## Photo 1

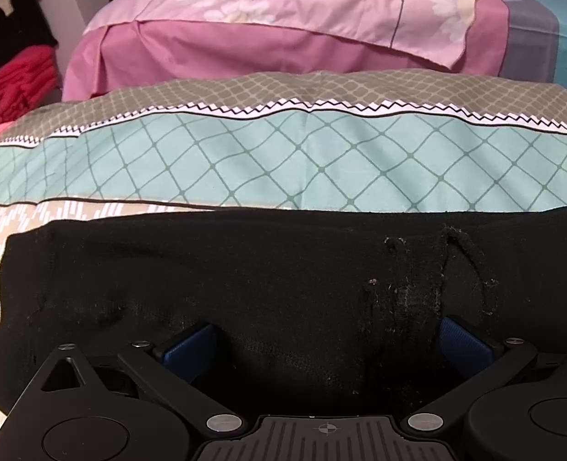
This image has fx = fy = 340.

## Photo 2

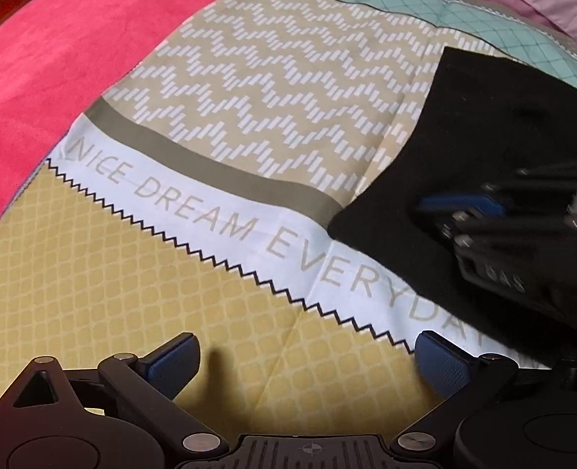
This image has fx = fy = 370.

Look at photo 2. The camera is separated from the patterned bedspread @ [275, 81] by thirty centimetres.
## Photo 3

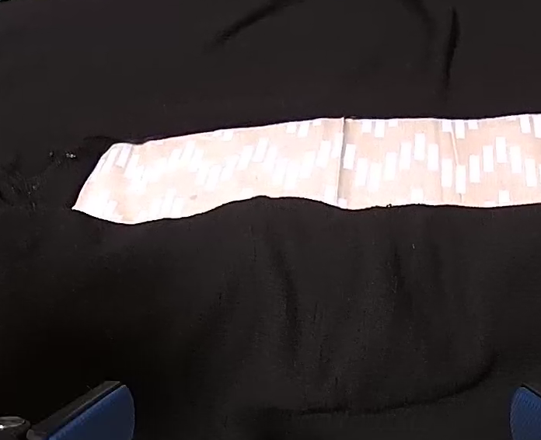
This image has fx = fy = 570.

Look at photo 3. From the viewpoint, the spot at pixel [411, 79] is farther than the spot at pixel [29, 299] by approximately four centimetres.
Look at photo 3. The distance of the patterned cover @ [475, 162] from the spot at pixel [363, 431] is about fourteen centimetres.
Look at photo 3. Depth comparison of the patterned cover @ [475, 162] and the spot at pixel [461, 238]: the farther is the patterned cover @ [475, 162].
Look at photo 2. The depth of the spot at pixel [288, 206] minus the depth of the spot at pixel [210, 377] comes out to six centimetres.
